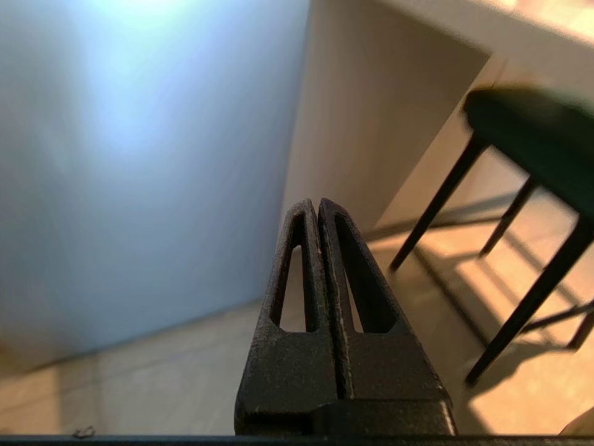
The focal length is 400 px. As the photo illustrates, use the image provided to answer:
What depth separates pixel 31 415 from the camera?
0.865 m

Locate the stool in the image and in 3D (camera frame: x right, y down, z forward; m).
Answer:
[560,161], at (0.469, -0.109, 0.731)

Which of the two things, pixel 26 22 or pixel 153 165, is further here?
pixel 153 165

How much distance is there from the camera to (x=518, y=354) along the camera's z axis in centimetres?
115.9

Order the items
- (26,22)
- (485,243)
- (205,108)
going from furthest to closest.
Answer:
1. (485,243)
2. (205,108)
3. (26,22)

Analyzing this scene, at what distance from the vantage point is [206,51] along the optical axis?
61.0 centimetres

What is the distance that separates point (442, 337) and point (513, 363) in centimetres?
20.2

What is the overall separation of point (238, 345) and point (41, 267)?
51.0cm

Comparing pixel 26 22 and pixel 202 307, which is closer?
pixel 26 22

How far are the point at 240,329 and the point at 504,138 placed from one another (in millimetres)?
776

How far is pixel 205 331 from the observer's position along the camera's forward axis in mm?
1059

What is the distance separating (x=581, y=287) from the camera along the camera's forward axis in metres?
1.412

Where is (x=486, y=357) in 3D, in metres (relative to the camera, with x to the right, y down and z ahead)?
(0.462, 0.329, 0.995)

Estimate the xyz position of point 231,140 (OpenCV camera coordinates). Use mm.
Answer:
(-123, -152, 737)

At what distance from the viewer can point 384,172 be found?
1.136 meters

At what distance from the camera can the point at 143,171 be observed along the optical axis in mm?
693

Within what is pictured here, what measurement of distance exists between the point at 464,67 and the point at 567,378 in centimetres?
89.0

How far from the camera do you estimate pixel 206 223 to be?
843mm
